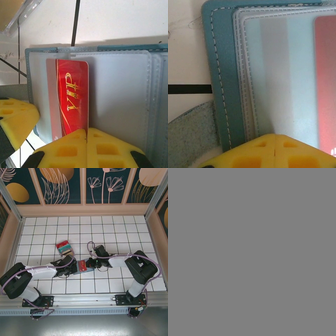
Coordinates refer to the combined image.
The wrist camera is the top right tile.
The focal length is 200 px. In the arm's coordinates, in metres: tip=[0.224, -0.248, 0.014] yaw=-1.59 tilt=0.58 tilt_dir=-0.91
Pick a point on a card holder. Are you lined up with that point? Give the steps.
Card holder: at (219, 71)
Where the gripper would land: (268, 138)
Offset right in the picture ≈ -0.025 m
Offset up in the picture ≈ 0.036 m
Picture right, in the arm's axes = (cos(yaw), sin(yaw)) = (cos(-1.59), sin(-1.59)) = (-0.019, -1.000)
Picture up, in the arm's axes = (-sin(yaw), cos(yaw)) = (1.000, -0.019)
Move = offset right × picture right + offset up × picture up = -0.025 × (-0.019, -1.000) + 0.036 × (1.000, -0.019) = (0.036, 0.024) m
Target = tip + move = (0.224, -0.248) + (0.036, 0.024) = (0.260, -0.224) m
Length of the move = √(0.036² + 0.024²) = 0.043 m
Lined up (within 0.02 m)? 0.043 ≥ 0.02, so no
